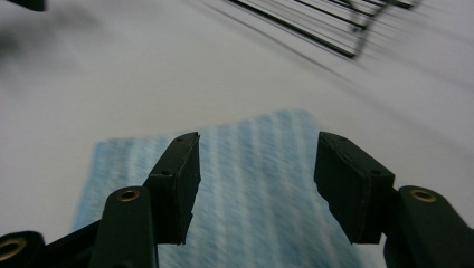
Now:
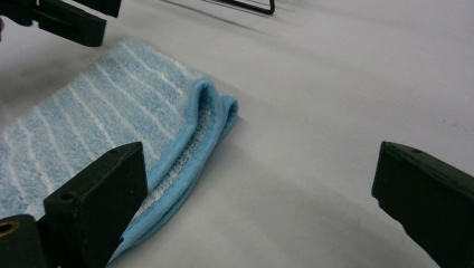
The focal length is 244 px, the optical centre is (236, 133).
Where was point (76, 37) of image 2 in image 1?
moved
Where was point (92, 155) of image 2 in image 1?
hidden
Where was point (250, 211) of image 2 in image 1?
out of view
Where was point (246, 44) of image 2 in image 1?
[329, 89]
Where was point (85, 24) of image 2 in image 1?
moved
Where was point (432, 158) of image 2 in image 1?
on the gripper
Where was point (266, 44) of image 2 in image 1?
[351, 93]
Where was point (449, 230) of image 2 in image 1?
on the gripper
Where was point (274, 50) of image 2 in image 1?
[361, 103]
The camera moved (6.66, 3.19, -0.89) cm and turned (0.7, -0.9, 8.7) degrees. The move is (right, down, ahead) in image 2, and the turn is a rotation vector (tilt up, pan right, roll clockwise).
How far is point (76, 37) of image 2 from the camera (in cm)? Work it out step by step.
In image 1: it moved, so can't triangulate
Depth by eye ≈ 18.3 cm
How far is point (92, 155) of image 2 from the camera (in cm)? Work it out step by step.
In image 1: hidden, so can't triangulate
Depth by eye ≈ 14.5 cm
